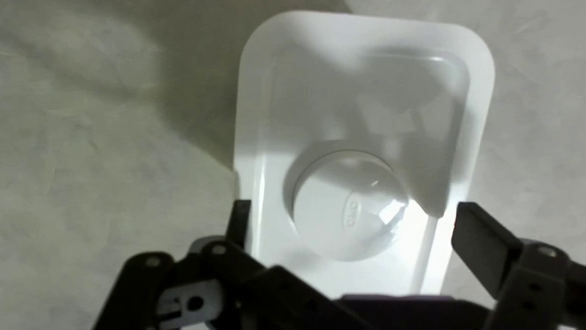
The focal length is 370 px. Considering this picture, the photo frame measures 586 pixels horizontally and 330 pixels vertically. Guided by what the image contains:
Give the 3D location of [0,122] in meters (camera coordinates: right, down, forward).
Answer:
(-0.258, -0.037, 0.324)

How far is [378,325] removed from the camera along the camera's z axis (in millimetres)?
86

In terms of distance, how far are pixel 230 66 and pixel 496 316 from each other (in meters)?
0.273

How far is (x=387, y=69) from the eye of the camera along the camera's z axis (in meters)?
0.167

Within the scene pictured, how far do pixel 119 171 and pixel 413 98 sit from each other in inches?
10.77

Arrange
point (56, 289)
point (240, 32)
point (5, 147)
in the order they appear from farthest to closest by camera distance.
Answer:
point (56, 289)
point (5, 147)
point (240, 32)

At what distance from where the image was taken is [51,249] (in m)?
0.363

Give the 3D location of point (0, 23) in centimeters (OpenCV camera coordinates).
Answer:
(-23.6, -11.4, 29.9)

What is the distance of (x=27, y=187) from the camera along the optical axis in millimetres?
343

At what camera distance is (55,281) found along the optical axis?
0.375 meters

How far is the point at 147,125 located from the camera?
0.324 metres

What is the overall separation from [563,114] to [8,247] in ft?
1.735

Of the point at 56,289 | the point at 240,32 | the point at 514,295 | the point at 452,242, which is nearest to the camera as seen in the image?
the point at 514,295

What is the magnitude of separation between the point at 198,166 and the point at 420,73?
0.225 m

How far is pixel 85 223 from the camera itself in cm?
35.4

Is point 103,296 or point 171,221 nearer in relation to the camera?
point 171,221

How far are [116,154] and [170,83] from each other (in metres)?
0.084

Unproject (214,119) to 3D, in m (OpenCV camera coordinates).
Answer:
(-0.068, -0.040, 0.322)

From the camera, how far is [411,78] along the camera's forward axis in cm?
16.8

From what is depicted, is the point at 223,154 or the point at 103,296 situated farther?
the point at 103,296

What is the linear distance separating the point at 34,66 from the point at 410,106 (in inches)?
12.12

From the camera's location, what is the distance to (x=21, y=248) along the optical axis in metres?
0.363

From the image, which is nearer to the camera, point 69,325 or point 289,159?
point 289,159
